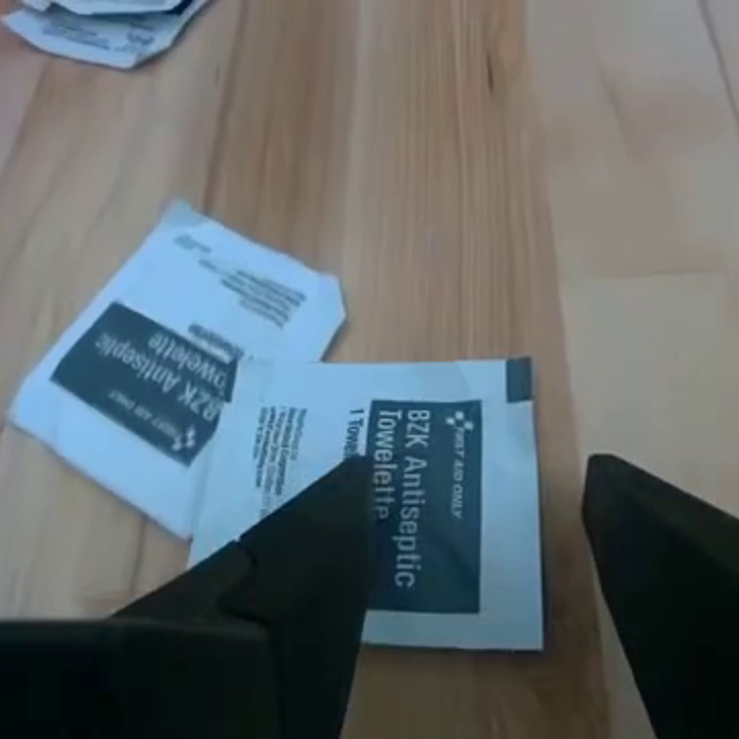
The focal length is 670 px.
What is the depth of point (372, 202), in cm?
14.3
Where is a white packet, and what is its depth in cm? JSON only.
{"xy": [208, 300], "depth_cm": 13.5}
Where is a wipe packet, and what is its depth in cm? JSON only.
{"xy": [118, 42], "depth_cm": 17.0}
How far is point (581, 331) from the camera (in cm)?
12.7
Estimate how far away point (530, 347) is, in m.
0.126
